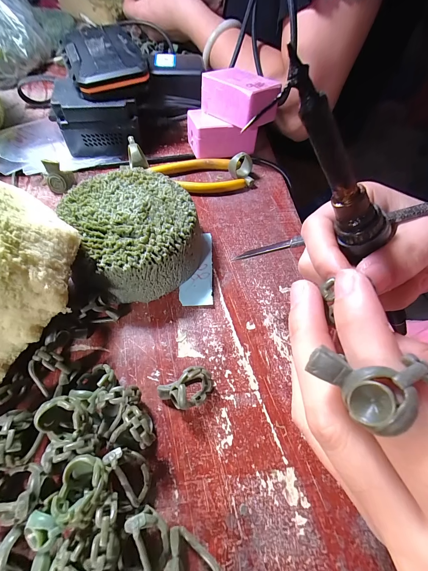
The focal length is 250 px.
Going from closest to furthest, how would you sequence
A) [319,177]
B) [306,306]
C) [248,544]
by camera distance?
[306,306] < [248,544] < [319,177]

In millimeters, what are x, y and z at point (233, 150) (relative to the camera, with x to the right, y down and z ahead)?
(22, -152, 280)

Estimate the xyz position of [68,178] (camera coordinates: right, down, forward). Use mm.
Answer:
(-141, -104, 244)

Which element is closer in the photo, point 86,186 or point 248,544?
point 248,544

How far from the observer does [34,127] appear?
27.3cm

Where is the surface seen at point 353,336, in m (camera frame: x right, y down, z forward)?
(0.041, 0.015, 0.073)

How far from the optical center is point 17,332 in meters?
0.135

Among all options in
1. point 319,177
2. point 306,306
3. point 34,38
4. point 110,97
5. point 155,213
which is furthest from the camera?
point 319,177

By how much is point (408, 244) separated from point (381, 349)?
0.069 metres

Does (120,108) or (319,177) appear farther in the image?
(319,177)

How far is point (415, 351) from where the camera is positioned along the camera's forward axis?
9.3cm

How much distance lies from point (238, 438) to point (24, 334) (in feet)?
0.444

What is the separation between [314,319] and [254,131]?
0.250 m

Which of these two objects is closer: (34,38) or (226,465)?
(226,465)

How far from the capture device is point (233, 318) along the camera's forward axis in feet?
0.623

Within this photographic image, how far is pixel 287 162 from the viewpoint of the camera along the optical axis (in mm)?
477

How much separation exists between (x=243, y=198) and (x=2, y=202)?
0.197m

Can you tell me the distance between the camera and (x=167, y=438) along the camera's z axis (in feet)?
0.486

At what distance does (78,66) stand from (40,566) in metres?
0.362

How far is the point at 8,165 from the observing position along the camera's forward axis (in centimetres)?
24.2

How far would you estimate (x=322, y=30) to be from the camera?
0.250m

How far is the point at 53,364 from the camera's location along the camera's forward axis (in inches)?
5.68

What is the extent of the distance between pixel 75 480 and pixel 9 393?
0.063m
